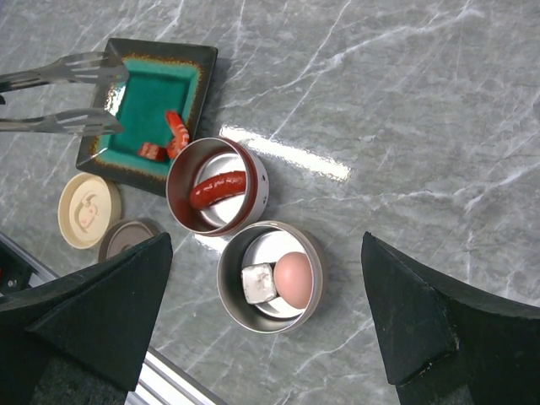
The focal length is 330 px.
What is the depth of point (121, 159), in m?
0.485
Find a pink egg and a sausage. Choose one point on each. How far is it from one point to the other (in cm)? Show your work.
Pink egg: pixel (293, 278), depth ≈ 33.5 cm
Sausage: pixel (224, 186), depth ≈ 38.8 cm
Offset in the image plane ≈ 12.4 cm
Depth offset = 38.8 - 33.5 = 5.3 cm
Distance = √(offset in the image plane² + depth offset²) = √(12.4² + 5.3²) = 13.5 cm
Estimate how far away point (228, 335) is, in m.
0.408
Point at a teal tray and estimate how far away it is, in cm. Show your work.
Pixel: (170, 73)
Edges: (127, 184), (163, 43)
Size in the image = √((163 - 127)² + (184 - 43)²) = 146 px
Physical size ≈ 20.4 cm
Distance = focal length × physical size / size in the image = 330 × 20.4 / 146 = 46.1 cm
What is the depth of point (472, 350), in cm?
6.3
